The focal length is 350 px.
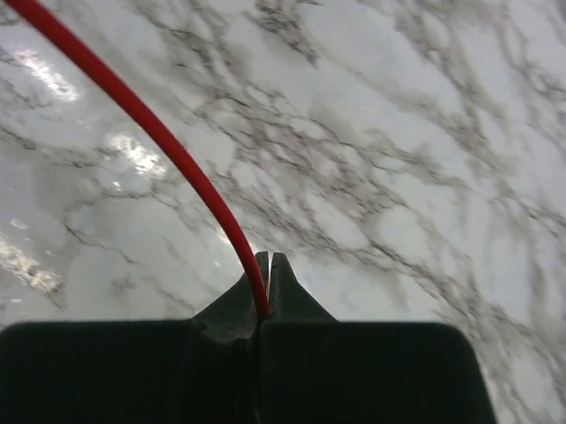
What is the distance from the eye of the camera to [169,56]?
258 mm

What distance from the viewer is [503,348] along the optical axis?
373 mm

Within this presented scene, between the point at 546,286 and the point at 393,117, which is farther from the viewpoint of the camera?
the point at 546,286

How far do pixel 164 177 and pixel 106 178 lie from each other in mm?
38

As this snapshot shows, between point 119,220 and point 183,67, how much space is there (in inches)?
4.86

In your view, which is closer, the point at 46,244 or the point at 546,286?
the point at 46,244

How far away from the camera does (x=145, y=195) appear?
0.250 meters

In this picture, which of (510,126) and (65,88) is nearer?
(65,88)

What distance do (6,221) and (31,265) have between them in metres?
0.032

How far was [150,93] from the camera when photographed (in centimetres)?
25.3

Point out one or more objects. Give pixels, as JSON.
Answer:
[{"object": "cable", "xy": [160, 132]}]

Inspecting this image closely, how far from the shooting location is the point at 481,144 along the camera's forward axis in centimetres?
36.8

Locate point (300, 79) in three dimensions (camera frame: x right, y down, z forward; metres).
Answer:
(0.013, -0.115, 0.295)

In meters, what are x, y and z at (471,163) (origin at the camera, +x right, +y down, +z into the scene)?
(0.196, -0.053, 0.363)

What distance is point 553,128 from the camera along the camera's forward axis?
1.345ft

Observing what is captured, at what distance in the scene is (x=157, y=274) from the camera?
0.252 metres

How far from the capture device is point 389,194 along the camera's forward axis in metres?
0.325

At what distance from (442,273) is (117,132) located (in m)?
0.317
